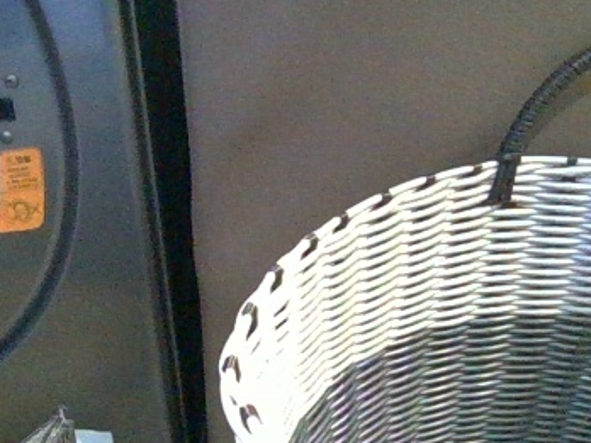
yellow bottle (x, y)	No yellow bottle in this image.
dark looped handle in frame	YES.
